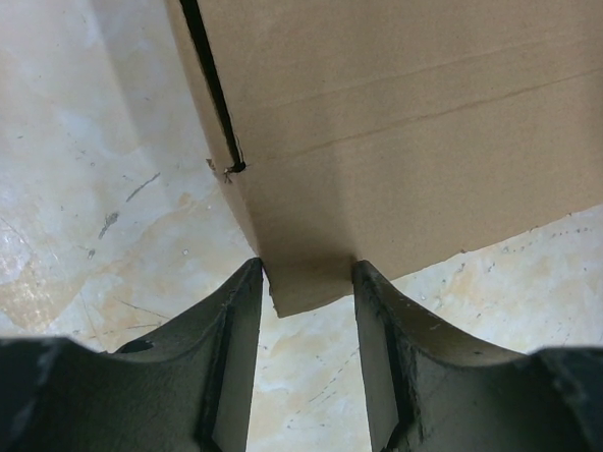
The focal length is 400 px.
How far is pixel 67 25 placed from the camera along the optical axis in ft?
0.539

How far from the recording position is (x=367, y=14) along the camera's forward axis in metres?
0.131

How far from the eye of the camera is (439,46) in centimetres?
13.9

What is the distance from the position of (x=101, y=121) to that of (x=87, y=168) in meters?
0.022

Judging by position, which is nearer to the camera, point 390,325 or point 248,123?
point 390,325

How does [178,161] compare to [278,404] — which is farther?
[278,404]

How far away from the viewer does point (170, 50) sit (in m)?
0.176

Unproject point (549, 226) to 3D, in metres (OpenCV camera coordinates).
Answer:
(0.165, 0.000, 0.258)

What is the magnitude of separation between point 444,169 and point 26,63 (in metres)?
0.173

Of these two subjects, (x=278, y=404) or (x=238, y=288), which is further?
(x=278, y=404)

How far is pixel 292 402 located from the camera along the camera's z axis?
8.97 inches

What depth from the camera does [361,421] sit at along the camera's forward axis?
0.244m

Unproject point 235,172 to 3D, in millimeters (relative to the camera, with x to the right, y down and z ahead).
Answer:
(-22, -18, 131)

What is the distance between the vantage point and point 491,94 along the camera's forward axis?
0.148 meters

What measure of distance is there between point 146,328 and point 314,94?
140 mm

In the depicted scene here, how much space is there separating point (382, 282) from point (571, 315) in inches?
9.45

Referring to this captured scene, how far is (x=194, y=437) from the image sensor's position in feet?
0.222

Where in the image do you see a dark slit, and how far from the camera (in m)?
[210,72], 0.127 m
